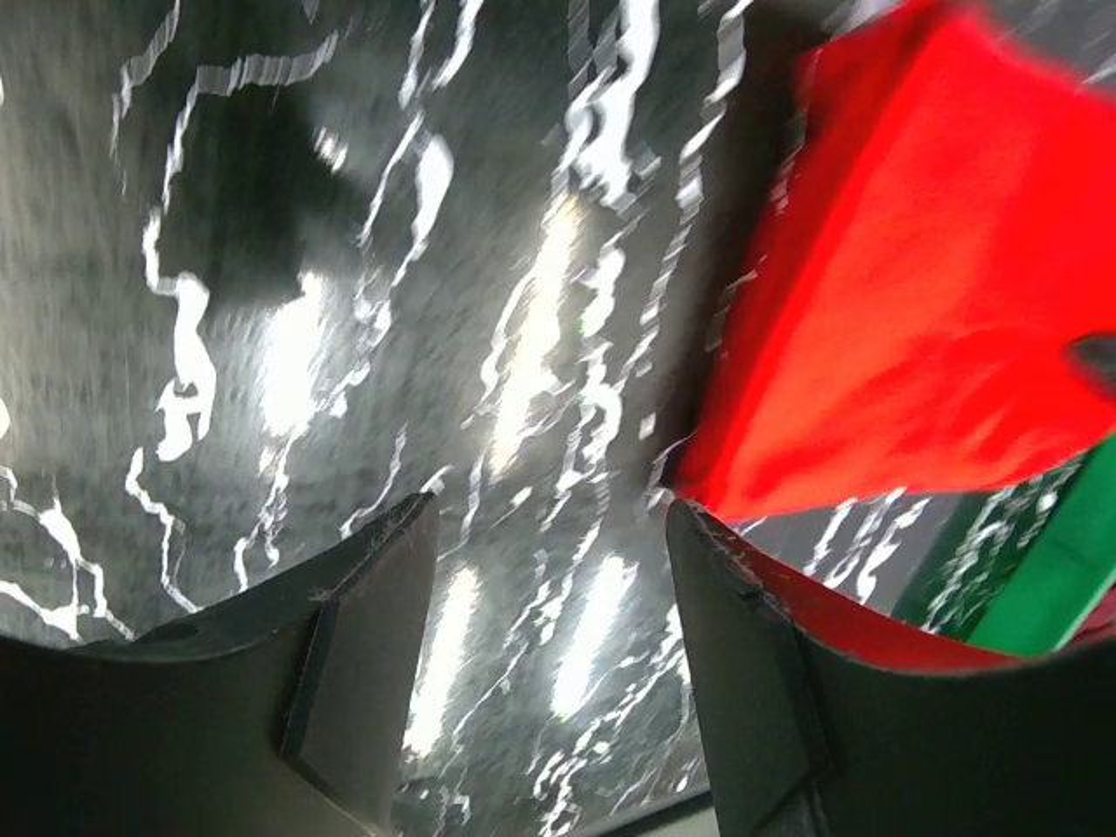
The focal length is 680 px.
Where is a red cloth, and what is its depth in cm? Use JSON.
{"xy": [935, 260], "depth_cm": 26.9}
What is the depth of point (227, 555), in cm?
21.5
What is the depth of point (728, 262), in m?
0.258
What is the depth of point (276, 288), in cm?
18.3
